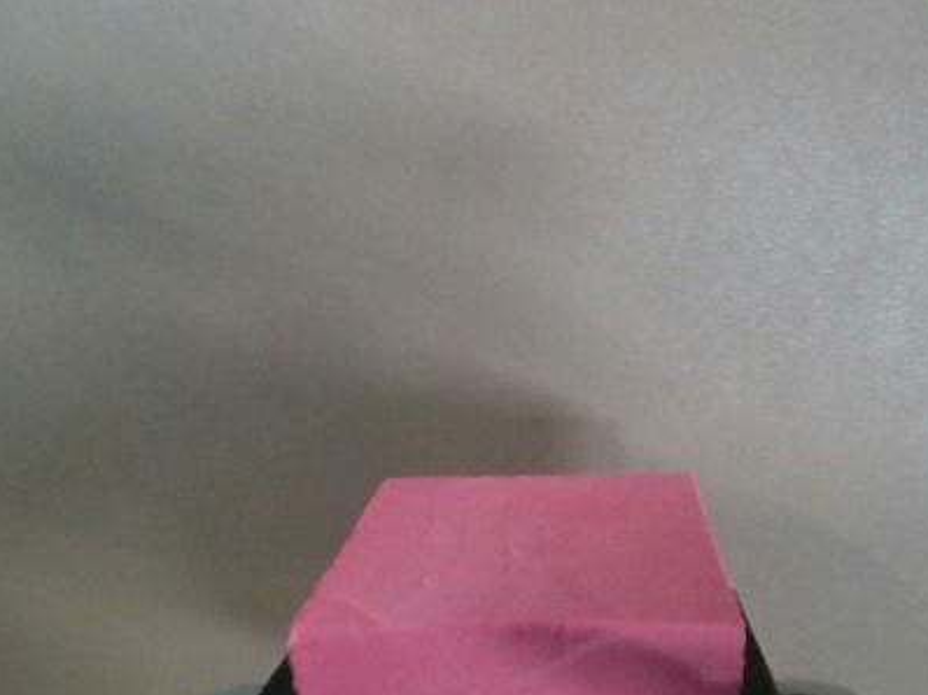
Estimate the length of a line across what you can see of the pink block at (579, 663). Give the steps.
Physical size ≈ 5.7 cm
Edges: (292, 663), (742, 663)
Apparent size = 742 - 292 = 450 px
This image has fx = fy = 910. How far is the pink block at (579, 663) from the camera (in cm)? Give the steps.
Depth = focal length × physical size / apparent size = 910 × 5.7 / 450 = 11.5 cm
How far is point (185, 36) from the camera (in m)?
0.20
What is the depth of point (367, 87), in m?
0.20
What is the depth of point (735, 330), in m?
0.21
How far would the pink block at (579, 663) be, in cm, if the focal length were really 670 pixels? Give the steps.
Depth = focal length × physical size / apparent size = 670 × 5.7 / 450 = 8.5 cm
